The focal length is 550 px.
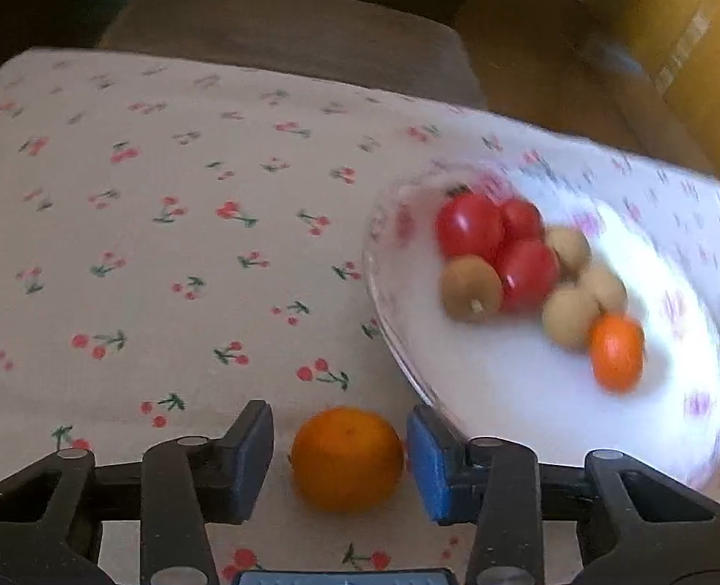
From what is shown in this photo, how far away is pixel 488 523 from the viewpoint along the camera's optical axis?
74 mm

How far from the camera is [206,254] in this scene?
8.58 inches

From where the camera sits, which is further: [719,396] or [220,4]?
[220,4]

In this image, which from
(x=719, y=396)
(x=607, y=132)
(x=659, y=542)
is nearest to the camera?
(x=659, y=542)

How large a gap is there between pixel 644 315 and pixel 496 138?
14.7 centimetres

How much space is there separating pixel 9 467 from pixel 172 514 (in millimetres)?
104

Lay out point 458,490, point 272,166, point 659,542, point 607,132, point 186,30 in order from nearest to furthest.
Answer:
1. point 659,542
2. point 458,490
3. point 272,166
4. point 186,30
5. point 607,132

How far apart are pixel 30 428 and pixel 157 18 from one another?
11.95 inches

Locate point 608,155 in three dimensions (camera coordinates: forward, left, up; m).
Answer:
(0.364, -0.180, 0.099)

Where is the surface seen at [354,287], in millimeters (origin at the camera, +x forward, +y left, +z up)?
(231, 2, 2)

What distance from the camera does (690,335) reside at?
240 mm

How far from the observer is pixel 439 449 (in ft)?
0.36

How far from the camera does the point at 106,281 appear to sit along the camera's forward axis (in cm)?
19.3

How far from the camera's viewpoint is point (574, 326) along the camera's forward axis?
0.22 meters

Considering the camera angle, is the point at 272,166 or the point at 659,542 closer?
the point at 659,542

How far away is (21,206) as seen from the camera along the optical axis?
0.20 m

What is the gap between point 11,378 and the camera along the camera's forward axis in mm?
156

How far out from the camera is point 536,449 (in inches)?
7.75

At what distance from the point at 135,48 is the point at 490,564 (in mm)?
346

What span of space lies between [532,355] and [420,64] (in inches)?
10.05

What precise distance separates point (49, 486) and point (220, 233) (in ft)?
0.52

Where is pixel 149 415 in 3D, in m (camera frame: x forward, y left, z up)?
(0.167, 0.068, -0.040)
